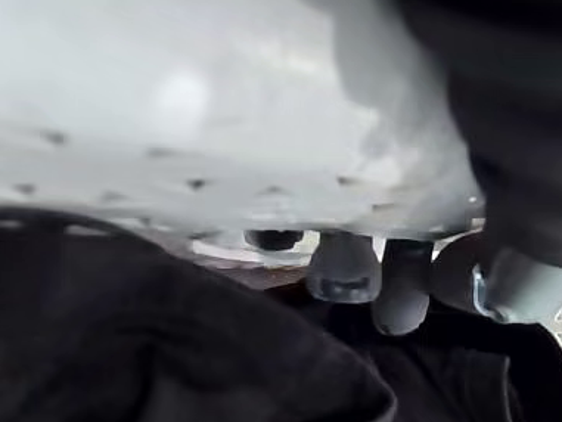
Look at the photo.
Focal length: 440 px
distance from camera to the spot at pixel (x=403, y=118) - 6 cm.
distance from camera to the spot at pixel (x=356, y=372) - 9 cm.
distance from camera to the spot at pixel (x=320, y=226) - 9 cm.
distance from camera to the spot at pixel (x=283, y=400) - 8 cm.
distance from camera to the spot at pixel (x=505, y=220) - 7 cm.
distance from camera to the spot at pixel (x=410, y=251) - 12 cm.
